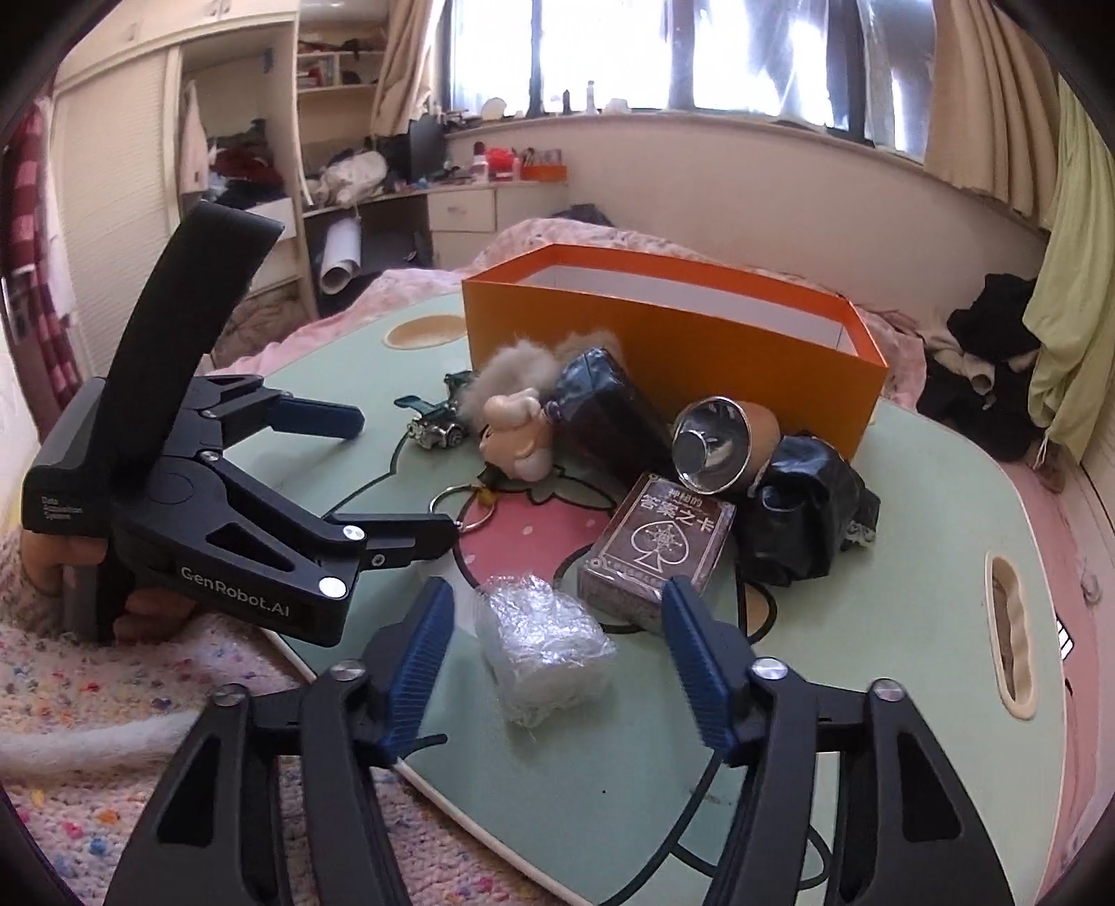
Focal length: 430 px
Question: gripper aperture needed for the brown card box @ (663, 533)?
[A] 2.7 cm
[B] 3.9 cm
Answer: B

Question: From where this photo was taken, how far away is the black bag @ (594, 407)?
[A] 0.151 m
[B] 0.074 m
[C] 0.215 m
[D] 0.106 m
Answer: A

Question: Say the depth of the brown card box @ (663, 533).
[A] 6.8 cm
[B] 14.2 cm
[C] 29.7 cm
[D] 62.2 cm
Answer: B

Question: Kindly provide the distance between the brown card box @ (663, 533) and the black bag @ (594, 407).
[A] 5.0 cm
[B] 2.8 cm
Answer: A

